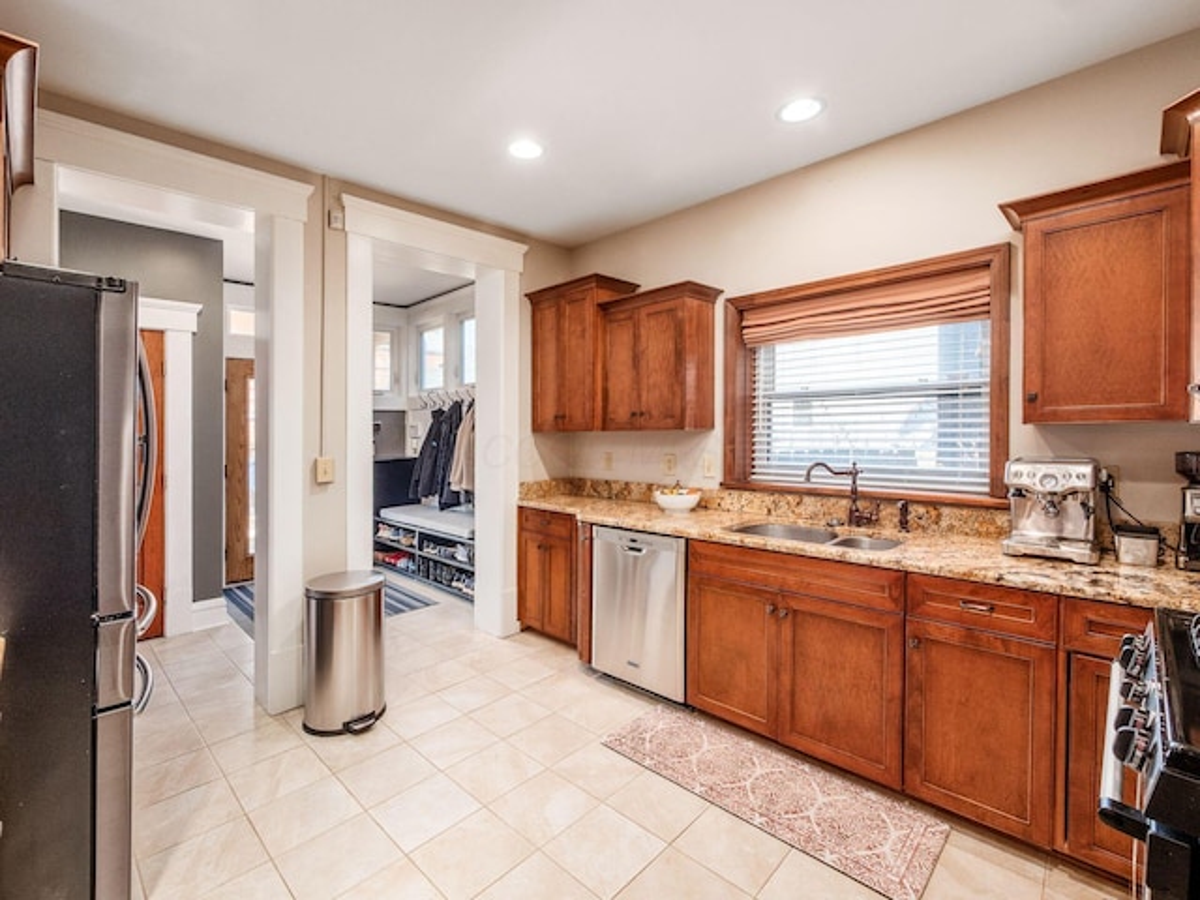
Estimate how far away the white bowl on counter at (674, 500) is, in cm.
328.3
